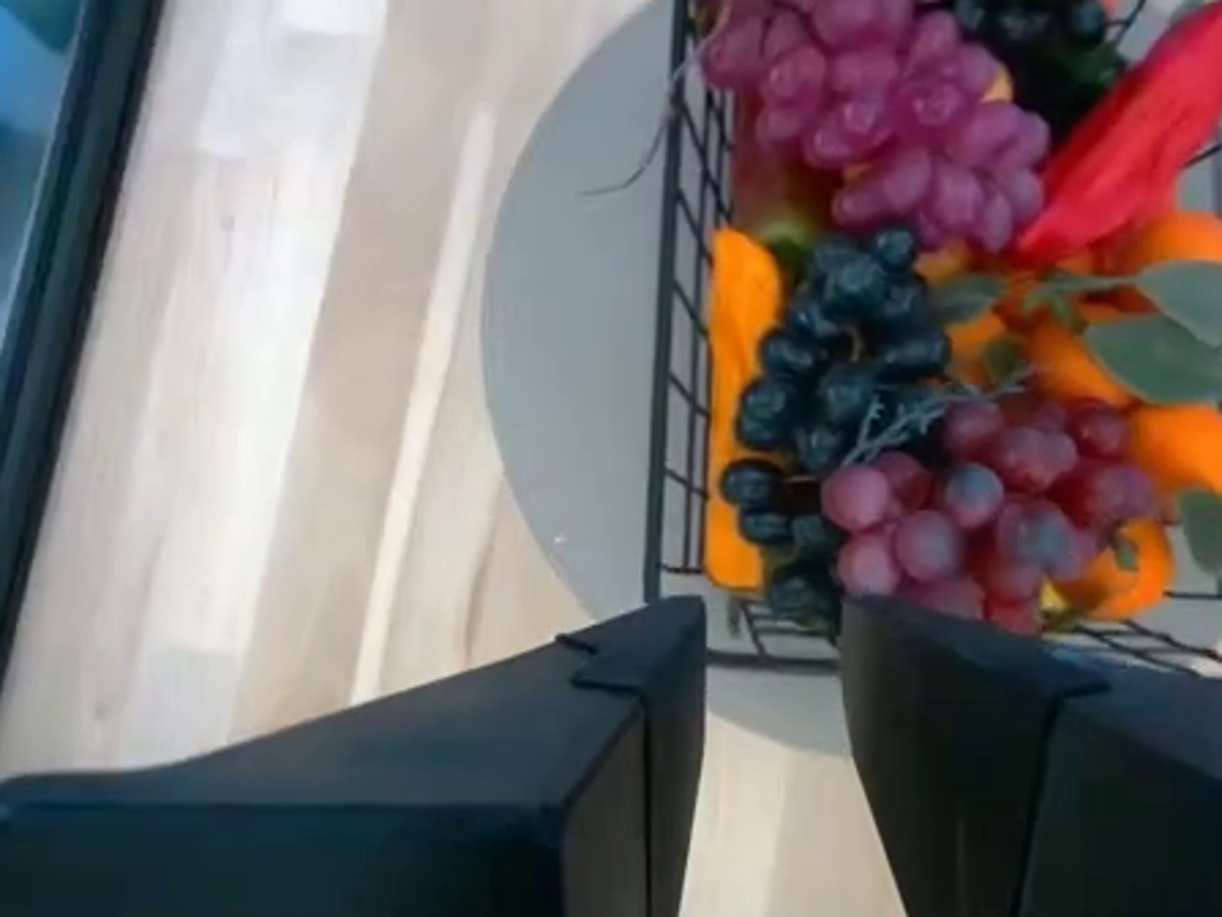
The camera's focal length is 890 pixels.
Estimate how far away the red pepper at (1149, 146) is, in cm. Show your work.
True size: about 3.7 cm
Edge pixels: (1100, 104), (1179, 171)
Size in pixels = sqrt((1179 - 1100)^2 + (171 - 104)^2) = 104 px
Distance from the camera = focal length * true size / size in pixels = 890 * 3.7 / 104 = 31.7 cm
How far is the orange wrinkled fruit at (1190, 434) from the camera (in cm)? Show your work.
True size: about 2.8 cm
Edge pixels: (1190, 405), (1190, 487)
Size in pixels = 487 - 405 = 82 px
Distance from the camera = focal length * true size / size in pixels = 890 * 2.8 / 82 = 30.4 cm
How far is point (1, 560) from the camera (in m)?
0.37
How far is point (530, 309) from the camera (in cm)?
39.3
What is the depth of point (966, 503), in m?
0.24
